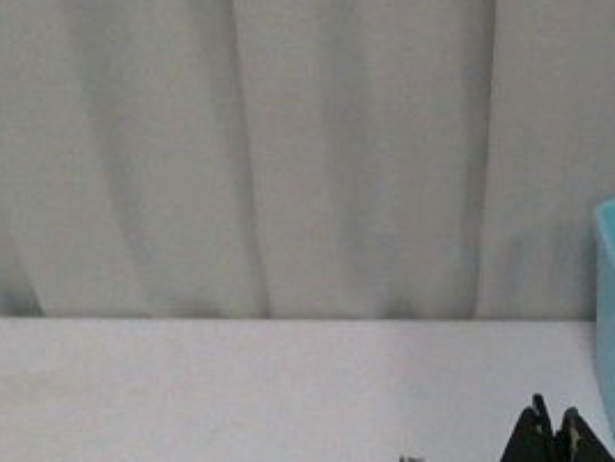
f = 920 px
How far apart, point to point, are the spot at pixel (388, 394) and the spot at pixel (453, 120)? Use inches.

5.9 in

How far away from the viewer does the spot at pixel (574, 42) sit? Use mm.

401 mm

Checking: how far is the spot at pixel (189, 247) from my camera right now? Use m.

0.524 m

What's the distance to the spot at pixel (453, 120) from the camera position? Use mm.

448 mm

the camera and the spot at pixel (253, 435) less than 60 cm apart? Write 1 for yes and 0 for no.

1

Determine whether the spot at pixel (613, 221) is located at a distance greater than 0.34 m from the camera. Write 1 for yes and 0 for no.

1

